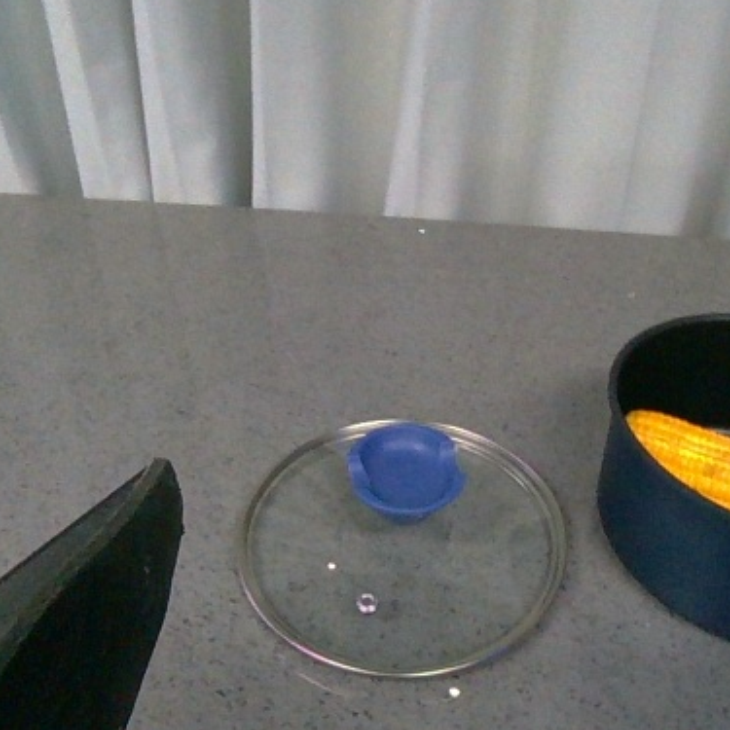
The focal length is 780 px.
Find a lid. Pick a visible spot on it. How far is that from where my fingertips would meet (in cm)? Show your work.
Where the fingertips would meet: at (480, 493), depth: about 10.2 cm
Lid: at (382, 594), depth: about 37.7 cm
Ahead = object depth - fingertip depth = 37.7 - 10.2 = 27.5 cm
Right of the fingertips: about -2.4 cm
Down from the fingertips: about 10.8 cm
Total distance = sqrt(ahead^2 + right^2 + down^2) = sqrt(27.5^2 + (-2.4)^2 + 10.8^2) = 29.6 cm
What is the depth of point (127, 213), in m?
0.76
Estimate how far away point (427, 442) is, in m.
0.40
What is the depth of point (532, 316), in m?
0.60
